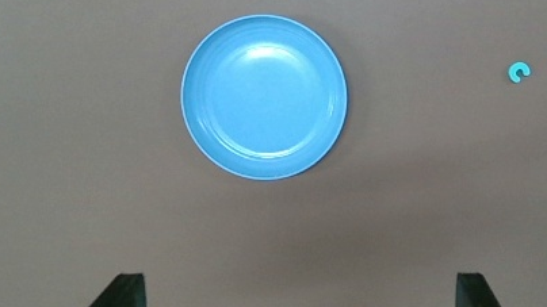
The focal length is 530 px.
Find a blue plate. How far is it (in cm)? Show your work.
Pixel: (264, 85)
Opposite edges: (264, 15), (264, 179)
Size in pixels = 179 - 15 = 164 px
Actual size ≈ 19.8 cm
Depth = focal length * actual size / size in pixels = 530 * 19.8 / 164 = 64.0 cm
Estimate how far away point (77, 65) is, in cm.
65.3
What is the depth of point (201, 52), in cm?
62.6
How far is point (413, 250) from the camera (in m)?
0.662
